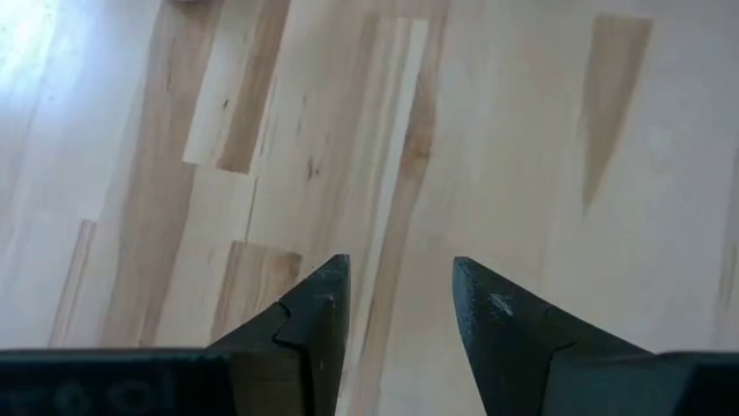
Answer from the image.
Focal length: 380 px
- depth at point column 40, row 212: 23.1 cm
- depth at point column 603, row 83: 20.9 cm
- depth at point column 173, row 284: 21.9 cm
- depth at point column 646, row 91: 20.6 cm
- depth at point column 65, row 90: 23.8 cm
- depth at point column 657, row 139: 20.3 cm
